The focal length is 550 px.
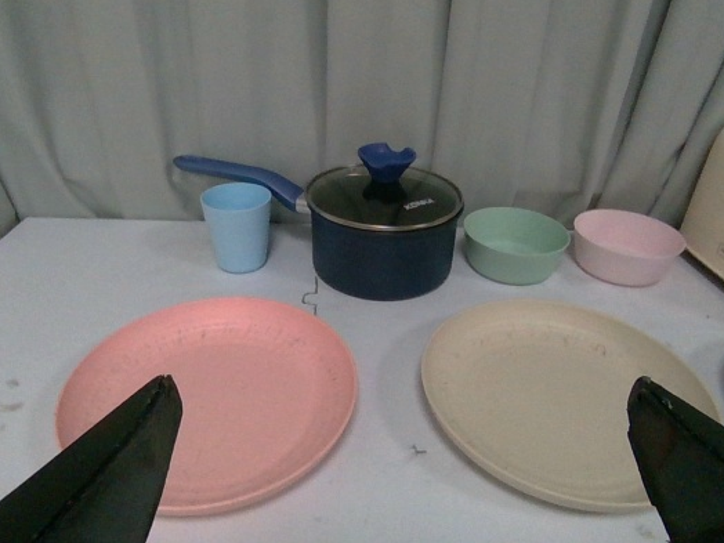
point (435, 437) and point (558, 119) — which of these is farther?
point (558, 119)

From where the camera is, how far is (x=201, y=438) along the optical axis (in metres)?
0.408

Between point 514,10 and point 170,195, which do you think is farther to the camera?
point 170,195

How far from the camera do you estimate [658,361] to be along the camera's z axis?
0.481 m

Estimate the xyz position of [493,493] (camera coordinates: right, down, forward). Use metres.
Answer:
(0.090, 0.153, 0.382)

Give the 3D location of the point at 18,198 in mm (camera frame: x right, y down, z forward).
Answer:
(-436, -93, 680)

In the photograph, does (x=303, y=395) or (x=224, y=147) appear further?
(x=224, y=147)

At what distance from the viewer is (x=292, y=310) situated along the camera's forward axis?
0.515 metres

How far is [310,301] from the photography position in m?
0.579

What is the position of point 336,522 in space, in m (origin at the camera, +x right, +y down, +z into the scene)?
(-0.017, 0.164, 0.359)

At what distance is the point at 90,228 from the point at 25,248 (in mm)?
80

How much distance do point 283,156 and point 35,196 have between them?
0.326 m

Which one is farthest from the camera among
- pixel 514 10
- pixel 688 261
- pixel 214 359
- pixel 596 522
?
pixel 688 261

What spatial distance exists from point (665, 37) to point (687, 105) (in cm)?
8.5

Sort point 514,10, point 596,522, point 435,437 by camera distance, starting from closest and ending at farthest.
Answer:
1. point 596,522
2. point 435,437
3. point 514,10

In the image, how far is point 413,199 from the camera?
0.571 metres

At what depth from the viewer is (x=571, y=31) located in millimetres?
584

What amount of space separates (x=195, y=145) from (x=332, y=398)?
36.6cm

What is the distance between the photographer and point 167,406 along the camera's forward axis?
94 millimetres

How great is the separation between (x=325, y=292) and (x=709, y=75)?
1.582 feet

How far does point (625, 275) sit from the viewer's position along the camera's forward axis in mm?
619

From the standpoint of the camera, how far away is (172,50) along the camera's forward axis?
0.579 meters

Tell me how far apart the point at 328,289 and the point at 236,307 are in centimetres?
11.5
